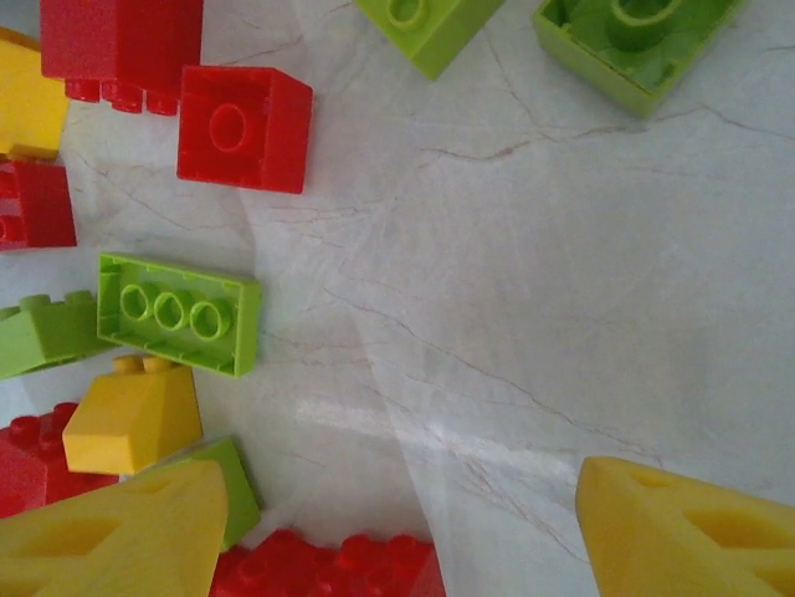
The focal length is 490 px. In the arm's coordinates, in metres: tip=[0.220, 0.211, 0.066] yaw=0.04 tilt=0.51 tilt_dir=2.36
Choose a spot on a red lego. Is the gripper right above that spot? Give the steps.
Red lego: at (37, 220)
Going straight down, the gripper lands at: (464, 404)
Offset right in the image ≈ -0.160 m
Offset up in the image ≈ 0.058 m
Image right, in the arm's axes = (cos(yaw), sin(yaw)) = (cos(0.04), sin(0.04)) = (0.999, 0.040)
Image up, in the arm's axes = (-sin(yaw), cos(yaw)) = (-0.040, 0.999)
Move = offset right × image right + offset up × image up = -0.160 × (0.999, 0.040) + 0.058 × (-0.040, 0.999) = (-0.162, 0.052) m
Target = tip + move = (0.220, 0.211) + (-0.162, 0.052) = (0.058, 0.263) m
Length of the move = √((-0.162)² + 0.052²) = 0.170 m
Lined up (within 0.02 m)? 0.170 ≥ 0.02, so no
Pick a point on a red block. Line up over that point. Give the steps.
Red block: at (246, 117)
Going straight down, the gripper lands at: (464, 404)
Offset right in the image ≈ -0.055 m
Offset up in the image ≈ 0.081 m
Image right, in the arm's axes = (cos(yaw), sin(yaw)) = (cos(0.04), sin(0.04)) = (0.999, 0.040)
Image up, in the arm's axes = (-sin(yaw), cos(yaw)) = (-0.040, 0.999)
Move = offset right × image right + offset up × image up = -0.055 × (0.999, 0.040) + 0.081 × (-0.040, 0.999) = (-0.058, 0.079) m
Target = tip + move = (0.220, 0.211) + (-0.058, 0.079) = (0.162, 0.290) m
Length of the move = √((-0.058)² + 0.079²) = 0.098 m
Already lined up (within 0.02 m)? 0.098 ≥ 0.02, so no
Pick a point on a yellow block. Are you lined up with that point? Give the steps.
Yellow block: at (137, 416)
Going straight down, the gripper lands at: (464, 404)
Offset right in the image ≈ -0.103 m
Offset up in the image ≈ -0.008 m
Image right, in the arm's axes = (cos(yaw), sin(yaw)) = (cos(0.04), sin(0.04)) = (0.999, 0.040)
Image up, in the arm's axes = (-sin(yaw), cos(yaw)) = (-0.040, 0.999)
Move = offset right × image right + offset up × image up = -0.103 × (0.999, 0.040) + (-0.008) × (-0.040, 0.999) = (-0.103, -0.012) m
Target = tip + move = (0.220, 0.211) + (-0.103, -0.012) = (0.117, 0.199) m
Length of the move = √((-0.103)² + (-0.012)²) = 0.104 m
Lined up (within 0.02 m)? 0.104 ≥ 0.02, so no
